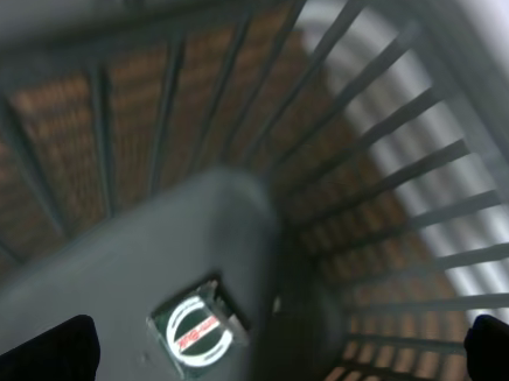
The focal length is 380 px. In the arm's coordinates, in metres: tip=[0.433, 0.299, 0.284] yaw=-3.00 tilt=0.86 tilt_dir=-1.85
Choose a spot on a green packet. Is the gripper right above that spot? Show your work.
Green packet: pixel (195, 322)
Going straight down, the gripper lands at: (147, 327)
Error right in the picture ≈ 0.041 m
Error up in the picture ≈ 0.005 m
Picture right, in the arm's axes = (cos(yaw), sin(yaw)) = (cos(-3.00), sin(-3.00)) = (-0.990, -0.141)
Picture up, in the arm's axes = (-sin(yaw), cos(yaw)) = (0.141, -0.990)
Move = error right * picture right + error up * picture up = 0.041 * (-0.990, -0.141) + 0.005 * (0.141, -0.990) = (-0.040, -0.011) m
Goal = tip + move = (0.433, 0.299) + (-0.040, -0.011) = (0.393, 0.288) m
Distance to move = sqrt((-0.040)^2 + (-0.011)^2) = 0.041 m
Lined up (within 0.02 m)? 0.041 >= 0.02, so no
